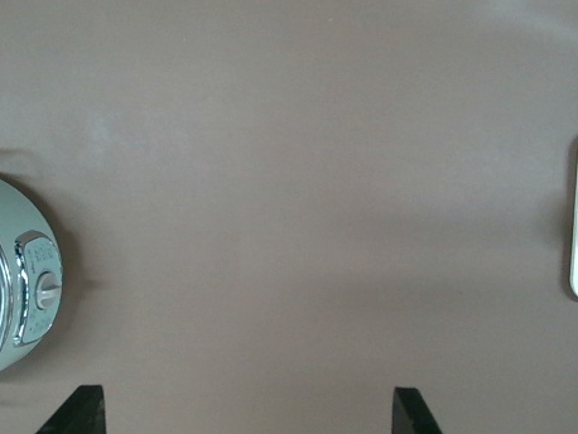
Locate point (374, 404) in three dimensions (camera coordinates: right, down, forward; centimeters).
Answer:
(11.0, 24.2, 62.6)

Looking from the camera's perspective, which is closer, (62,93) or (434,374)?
(62,93)

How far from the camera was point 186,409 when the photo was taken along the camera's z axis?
61.6 centimetres

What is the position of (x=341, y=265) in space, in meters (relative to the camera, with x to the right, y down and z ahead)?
(0.065, 0.061, 0.612)

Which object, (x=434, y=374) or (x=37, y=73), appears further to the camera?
(x=434, y=374)

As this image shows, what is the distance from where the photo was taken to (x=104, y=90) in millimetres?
586

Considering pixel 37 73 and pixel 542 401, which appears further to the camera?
pixel 542 401

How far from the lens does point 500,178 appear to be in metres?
0.613

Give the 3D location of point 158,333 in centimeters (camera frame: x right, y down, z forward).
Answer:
(-16.5, 14.7, 60.8)

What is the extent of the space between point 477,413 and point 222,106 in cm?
50.9

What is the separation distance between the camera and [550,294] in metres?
0.626

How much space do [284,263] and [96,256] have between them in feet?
0.765

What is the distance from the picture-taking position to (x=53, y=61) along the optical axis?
0.580m

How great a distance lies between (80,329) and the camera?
0.604 meters

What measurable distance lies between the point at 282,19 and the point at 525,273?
0.437m

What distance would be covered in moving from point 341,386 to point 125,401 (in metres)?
0.277

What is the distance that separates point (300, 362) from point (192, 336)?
142 millimetres

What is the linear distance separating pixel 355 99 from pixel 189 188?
9.01 inches

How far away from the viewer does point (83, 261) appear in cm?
59.9

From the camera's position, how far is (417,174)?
23.95 inches

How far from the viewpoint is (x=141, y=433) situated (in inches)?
24.27
